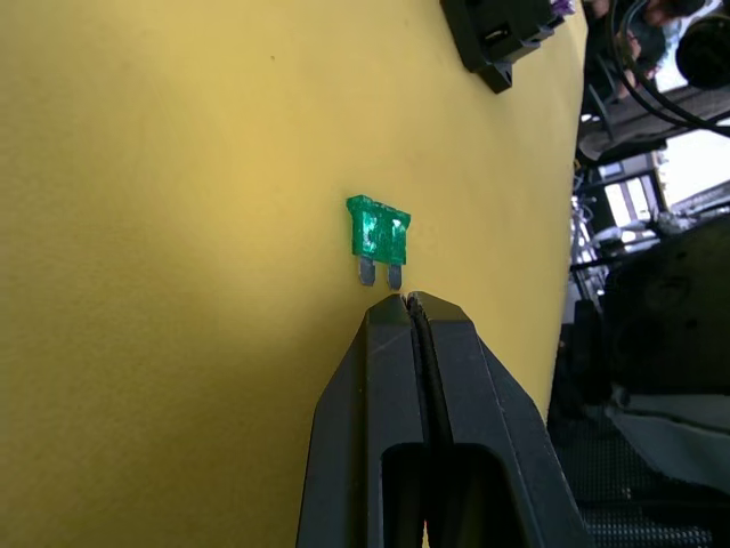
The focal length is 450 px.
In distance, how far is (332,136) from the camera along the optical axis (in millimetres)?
106

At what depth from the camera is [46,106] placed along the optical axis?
0.204ft

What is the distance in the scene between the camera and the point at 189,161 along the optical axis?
0.08 metres

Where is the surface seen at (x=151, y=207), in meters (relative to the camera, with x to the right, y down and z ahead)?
(-0.034, -0.010, 0.071)

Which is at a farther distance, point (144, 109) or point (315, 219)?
point (315, 219)

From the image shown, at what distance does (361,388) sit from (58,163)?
2.11 inches

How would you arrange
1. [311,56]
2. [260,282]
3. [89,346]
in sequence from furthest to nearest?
[311,56] > [260,282] > [89,346]

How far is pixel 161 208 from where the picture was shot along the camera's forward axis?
7.2 centimetres

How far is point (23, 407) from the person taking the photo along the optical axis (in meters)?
0.06

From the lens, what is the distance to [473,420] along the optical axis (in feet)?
0.20

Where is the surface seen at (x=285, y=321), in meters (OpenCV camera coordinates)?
(-0.015, 0.010, 0.086)

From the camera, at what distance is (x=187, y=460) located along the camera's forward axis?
2.66 inches

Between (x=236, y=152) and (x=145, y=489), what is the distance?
5.8 centimetres

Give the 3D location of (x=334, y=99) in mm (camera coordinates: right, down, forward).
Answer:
(-8, -41, 109)

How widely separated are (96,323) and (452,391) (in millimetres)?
51

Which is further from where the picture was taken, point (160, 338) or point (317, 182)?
point (317, 182)

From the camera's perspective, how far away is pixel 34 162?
6.0cm

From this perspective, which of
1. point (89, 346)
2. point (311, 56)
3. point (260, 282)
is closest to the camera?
point (89, 346)

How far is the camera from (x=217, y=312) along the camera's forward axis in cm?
7.6

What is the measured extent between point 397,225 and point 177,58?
0.06m

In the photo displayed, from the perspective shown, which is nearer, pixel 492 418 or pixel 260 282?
pixel 492 418

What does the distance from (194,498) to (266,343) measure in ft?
0.09
